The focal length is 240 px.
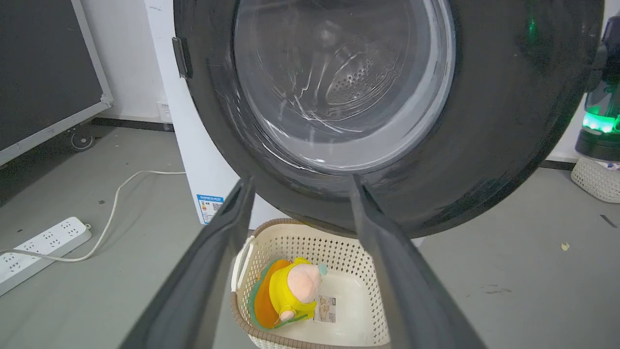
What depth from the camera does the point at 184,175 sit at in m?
0.89

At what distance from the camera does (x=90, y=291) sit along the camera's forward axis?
52.7cm

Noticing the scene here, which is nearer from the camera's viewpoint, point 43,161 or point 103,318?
point 103,318

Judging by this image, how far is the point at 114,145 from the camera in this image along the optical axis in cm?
103.9

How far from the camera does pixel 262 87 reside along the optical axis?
44.3 cm

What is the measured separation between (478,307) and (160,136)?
1342 mm

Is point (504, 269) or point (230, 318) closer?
point (230, 318)

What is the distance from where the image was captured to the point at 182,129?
1.590ft

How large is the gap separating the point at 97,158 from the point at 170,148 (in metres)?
0.28

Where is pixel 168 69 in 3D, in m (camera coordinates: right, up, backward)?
(-0.244, 0.177, -0.414)

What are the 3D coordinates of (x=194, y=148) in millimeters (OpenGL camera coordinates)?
(-240, 45, -509)

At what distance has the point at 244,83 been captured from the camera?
0.43m

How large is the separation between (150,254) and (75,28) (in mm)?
901

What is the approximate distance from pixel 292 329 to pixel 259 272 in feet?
0.43

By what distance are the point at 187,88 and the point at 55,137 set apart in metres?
0.99

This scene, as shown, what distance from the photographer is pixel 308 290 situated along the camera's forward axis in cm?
42.3

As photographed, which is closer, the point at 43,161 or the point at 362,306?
the point at 362,306

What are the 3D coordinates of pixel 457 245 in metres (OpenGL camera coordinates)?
(0.452, -0.227, -0.691)

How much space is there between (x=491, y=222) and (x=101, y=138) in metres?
1.65

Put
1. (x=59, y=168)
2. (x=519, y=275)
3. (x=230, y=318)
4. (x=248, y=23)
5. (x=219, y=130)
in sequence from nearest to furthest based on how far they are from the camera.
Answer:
(x=248, y=23) < (x=219, y=130) < (x=230, y=318) < (x=519, y=275) < (x=59, y=168)

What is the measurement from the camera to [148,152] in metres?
1.01

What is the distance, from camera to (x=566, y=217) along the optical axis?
2.629 ft

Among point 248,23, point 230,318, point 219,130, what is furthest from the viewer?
point 230,318
